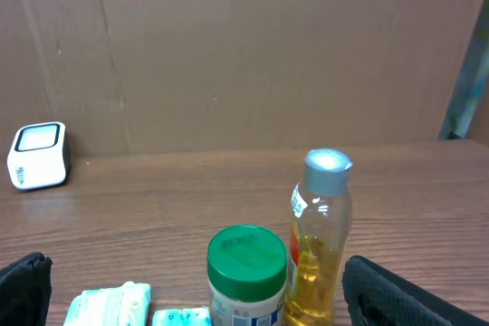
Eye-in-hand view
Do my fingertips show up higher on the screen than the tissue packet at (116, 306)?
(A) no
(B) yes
B
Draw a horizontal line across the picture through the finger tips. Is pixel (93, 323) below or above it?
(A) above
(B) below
B
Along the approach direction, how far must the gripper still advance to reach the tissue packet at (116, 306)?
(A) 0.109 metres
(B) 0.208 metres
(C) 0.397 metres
A
